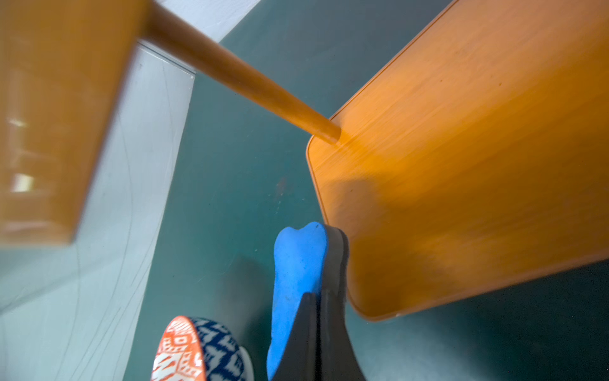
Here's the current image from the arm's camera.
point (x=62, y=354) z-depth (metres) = 0.405
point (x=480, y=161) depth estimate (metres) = 0.110
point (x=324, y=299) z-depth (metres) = 0.085
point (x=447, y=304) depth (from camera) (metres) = 0.107
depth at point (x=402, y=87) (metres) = 0.149
